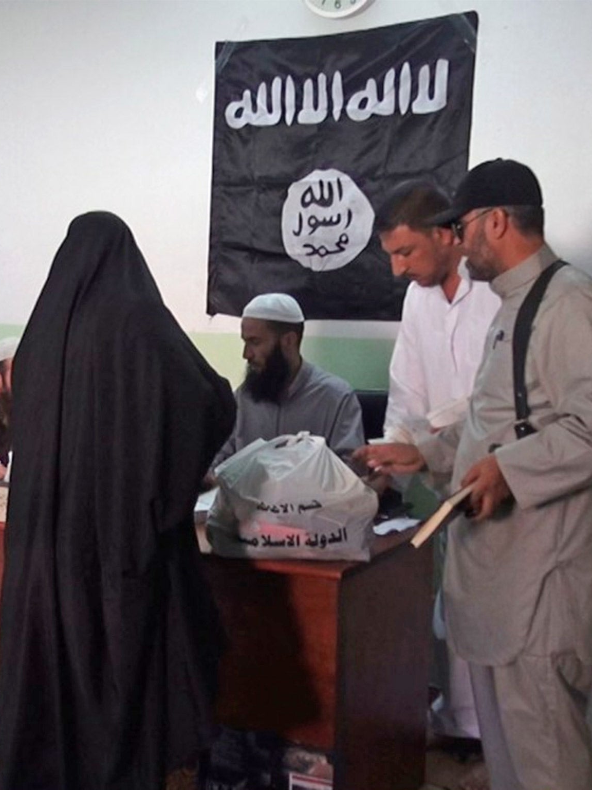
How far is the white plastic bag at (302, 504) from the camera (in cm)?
231.6
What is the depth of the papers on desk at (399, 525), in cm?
270.7
